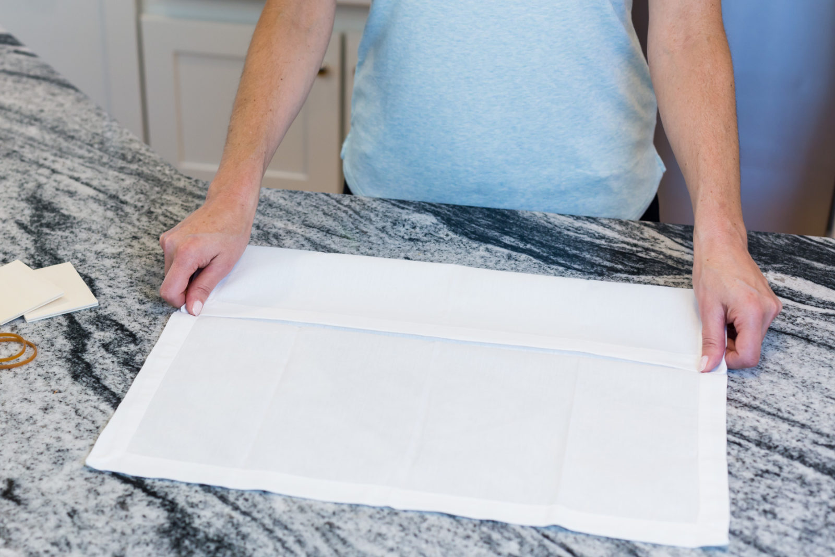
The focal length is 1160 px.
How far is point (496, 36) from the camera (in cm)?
121.7
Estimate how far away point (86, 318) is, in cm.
101.5
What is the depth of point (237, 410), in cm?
90.2
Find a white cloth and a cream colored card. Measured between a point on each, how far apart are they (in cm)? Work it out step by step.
White cloth: pixel (438, 396), depth ≈ 91.4 cm
Cream colored card: pixel (69, 296), depth ≈ 103.5 cm
Offset across the image ≈ 33.6 cm
Depth offset = 103.5 - 91.4 = 12.1 cm
Distance = √(offset across the image² + depth offset²) = √(33.6² + 12.1²) = 35.7 cm
